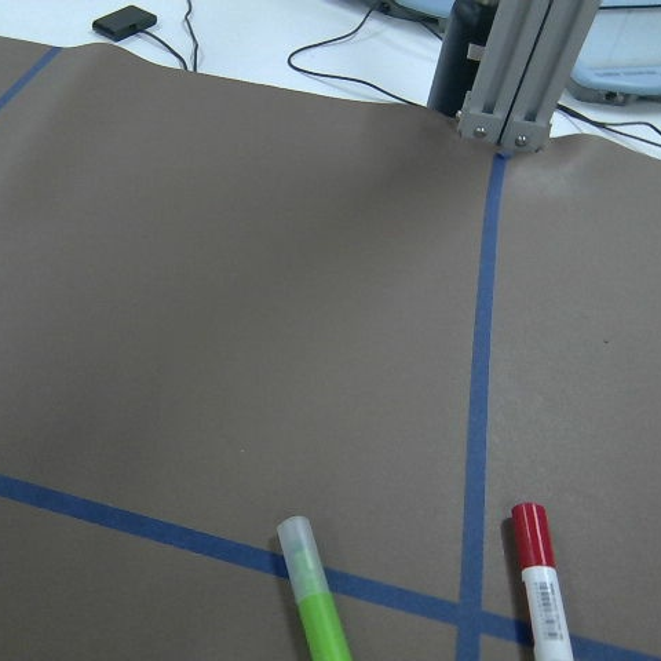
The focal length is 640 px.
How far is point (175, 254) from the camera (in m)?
0.439
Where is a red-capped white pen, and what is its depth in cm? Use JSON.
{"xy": [546, 588], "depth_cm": 29.7}
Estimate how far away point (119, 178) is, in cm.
48.5
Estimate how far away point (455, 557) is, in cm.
31.7
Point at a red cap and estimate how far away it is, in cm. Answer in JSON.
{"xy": [530, 519], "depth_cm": 31.8}
